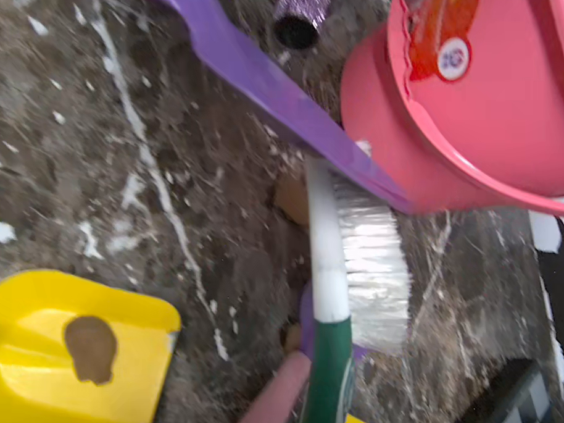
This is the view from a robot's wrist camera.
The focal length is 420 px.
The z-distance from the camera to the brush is 0.121 m.
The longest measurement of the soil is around 0.032 m.
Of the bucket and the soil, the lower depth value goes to the soil.
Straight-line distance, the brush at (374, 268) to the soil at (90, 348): 0.148 m.
